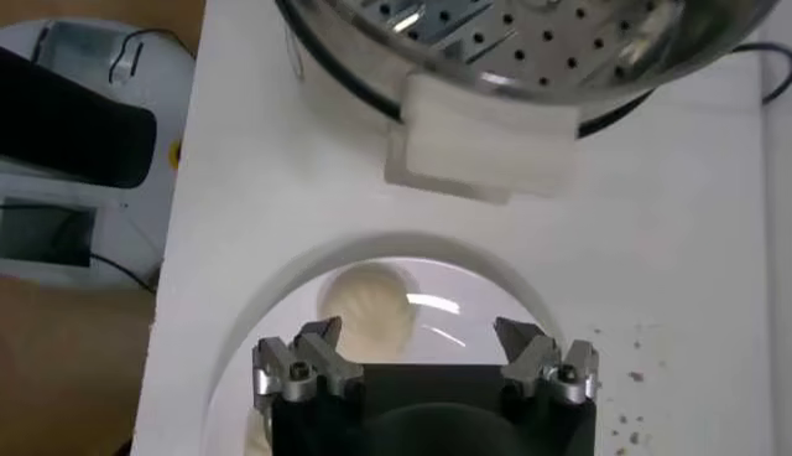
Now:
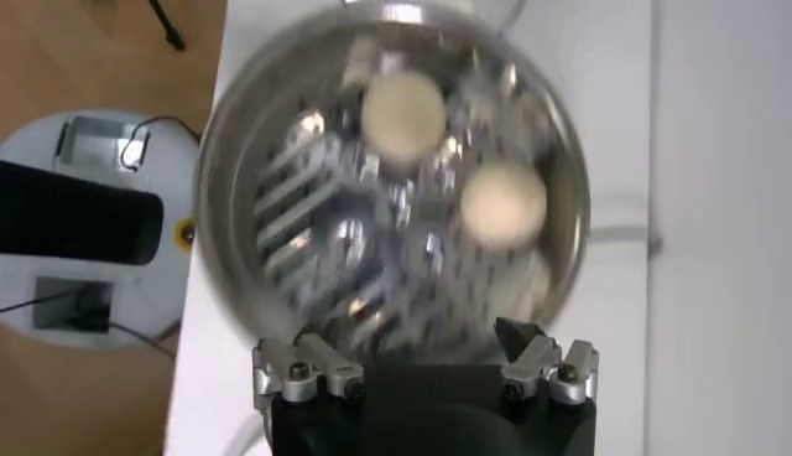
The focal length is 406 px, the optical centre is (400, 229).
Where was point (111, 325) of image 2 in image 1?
[93, 256]
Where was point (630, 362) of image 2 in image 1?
[749, 235]
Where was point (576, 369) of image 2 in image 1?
on the gripper
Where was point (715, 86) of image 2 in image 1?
out of view
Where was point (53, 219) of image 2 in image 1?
[22, 109]
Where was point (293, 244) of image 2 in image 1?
out of view
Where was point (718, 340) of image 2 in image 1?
out of view
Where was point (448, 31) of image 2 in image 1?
out of view
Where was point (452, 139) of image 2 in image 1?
out of view
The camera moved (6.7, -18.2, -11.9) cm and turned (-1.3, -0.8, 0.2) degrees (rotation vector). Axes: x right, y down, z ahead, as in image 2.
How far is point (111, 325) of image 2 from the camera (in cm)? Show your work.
In image 1: (93, 256)
Lens distortion: small
With the camera's turn undone = (93, 256) rotated by (1.3, 0.8, -0.2) degrees = (102, 248)
Shift in y = 248 - 325 = -77 px
Pixels from centre = 248 - 229 = 19 px
Depth = (focal length · move down - pixels from centre · move ahead) / shift = (406 · (-18.2) - 19 · (-11.9)) / (-77) = (-7389.2 - (-226.1)) / (-77) = -7163.1 / (-77) = 93.0 cm
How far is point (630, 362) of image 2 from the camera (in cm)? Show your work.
In image 1: (749, 235)
Lens distortion: small
With the camera's turn undone = (749, 235) rotated by (1.3, 0.8, -0.2) degrees = (759, 225)
Shift in y = 225 - 362 = -137 px
Pixels from centre = 225 - 229 = -4 px
Depth = (focal length · move down - pixels from centre · move ahead) / shift = (406 · (-18.2) - (-4) · (-11.9)) / (-137) = (-7389.2 - 47.6) / (-137) = -7436.8 / (-137) = 54.3 cm
